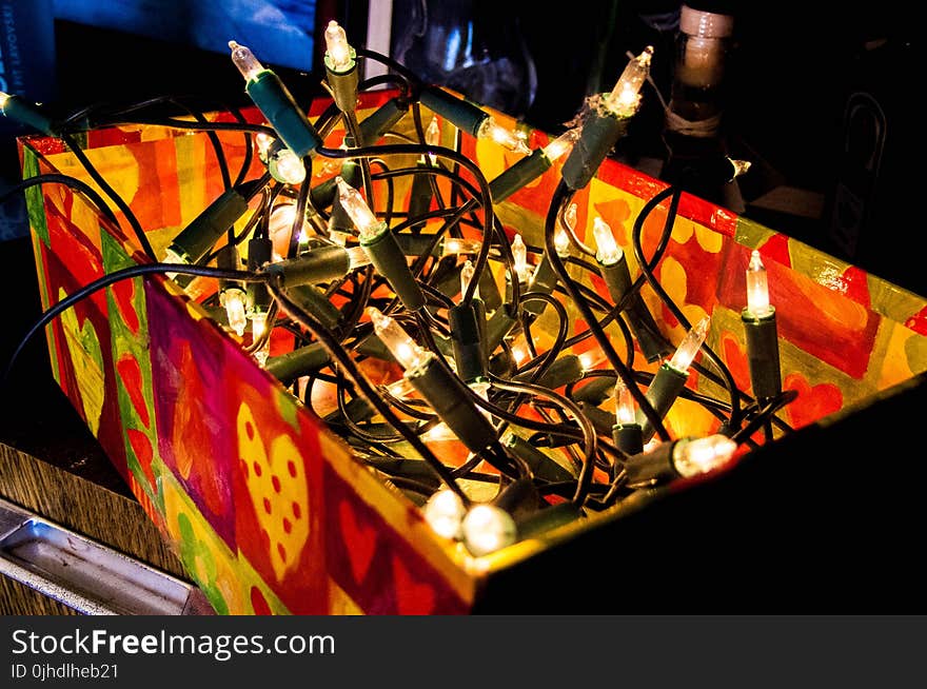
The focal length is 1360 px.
What's the camera depth reading for the green bulb socket seen at 453,405? Measure in cm. Roughly is fine. Just the number.
=> 38
